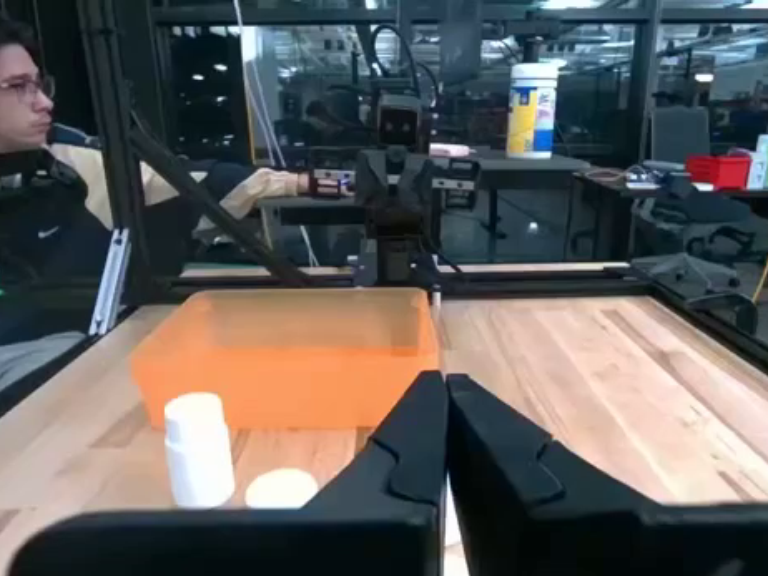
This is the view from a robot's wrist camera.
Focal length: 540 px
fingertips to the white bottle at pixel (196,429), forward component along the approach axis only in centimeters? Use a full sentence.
Only counting the approach direction, the white bottle at pixel (196,429) is forward of the fingertip plane by 19.3 centimetres.

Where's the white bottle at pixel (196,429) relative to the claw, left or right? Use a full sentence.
The side of the gripper that the white bottle at pixel (196,429) is on is the left.

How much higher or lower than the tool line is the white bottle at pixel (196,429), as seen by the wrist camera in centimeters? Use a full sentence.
The vertical component of the white bottle at pixel (196,429)'s offset from the gripper axis, in the wrist image, is 13.9 centimetres down.

